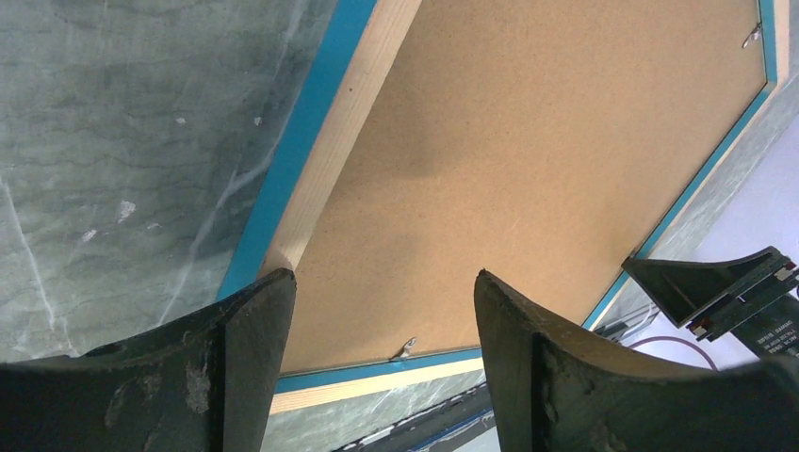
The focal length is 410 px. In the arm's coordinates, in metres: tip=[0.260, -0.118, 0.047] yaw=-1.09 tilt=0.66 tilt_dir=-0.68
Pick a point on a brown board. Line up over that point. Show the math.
Brown board: at (559, 107)
Where the gripper would land: (338, 231)
Error right in the picture: about 0.130 m
Error up in the picture: about 0.028 m
Picture right, in the arm's axes = (cos(yaw), sin(yaw)) = (cos(-1.09), sin(-1.09)) = (0.462, -0.887)
Picture up, in the arm's axes = (-sin(yaw), cos(yaw)) = (0.887, 0.462)
Move = error right * picture right + error up * picture up = 0.130 * (0.462, -0.887) + 0.028 * (0.887, 0.462) = (0.085, -0.102) m
Target = tip + move = (0.260, -0.118) + (0.085, -0.102) = (0.345, -0.220) m
Length of the move = sqrt(0.085^2 + (-0.102)^2) = 0.133 m
Lined up before the move (within 0.02 m)? 0.133 >= 0.02, so no
